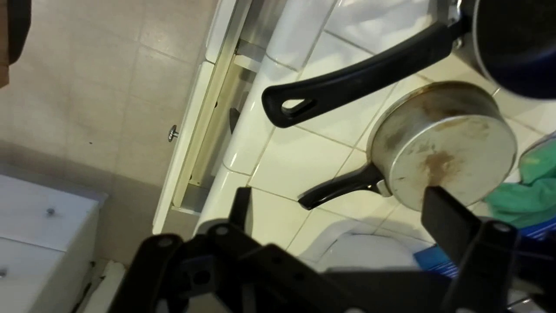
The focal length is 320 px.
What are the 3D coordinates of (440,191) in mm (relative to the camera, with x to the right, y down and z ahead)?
(74, 15, 147)

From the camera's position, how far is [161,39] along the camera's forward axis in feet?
4.184

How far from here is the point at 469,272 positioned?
8.6 cm

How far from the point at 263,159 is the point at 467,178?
24.3 cm

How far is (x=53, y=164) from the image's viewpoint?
1579mm

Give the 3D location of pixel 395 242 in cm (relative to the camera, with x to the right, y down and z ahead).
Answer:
(17.8, 13.1, 49.7)

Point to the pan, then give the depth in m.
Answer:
(450, 158), 0.352 m

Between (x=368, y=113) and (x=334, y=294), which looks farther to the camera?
(x=368, y=113)

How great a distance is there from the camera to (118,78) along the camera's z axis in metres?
1.352

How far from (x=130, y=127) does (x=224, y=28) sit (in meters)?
1.290

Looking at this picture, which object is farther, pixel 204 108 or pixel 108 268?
pixel 108 268

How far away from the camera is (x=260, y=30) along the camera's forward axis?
43.2 cm

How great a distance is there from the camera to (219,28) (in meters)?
0.371

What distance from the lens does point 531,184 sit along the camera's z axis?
44.9cm

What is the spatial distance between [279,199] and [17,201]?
5.005 ft

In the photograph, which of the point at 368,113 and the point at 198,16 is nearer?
the point at 368,113

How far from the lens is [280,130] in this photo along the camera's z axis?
388 mm

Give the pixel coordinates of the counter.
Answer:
(299,156)

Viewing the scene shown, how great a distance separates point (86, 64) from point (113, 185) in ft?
2.139
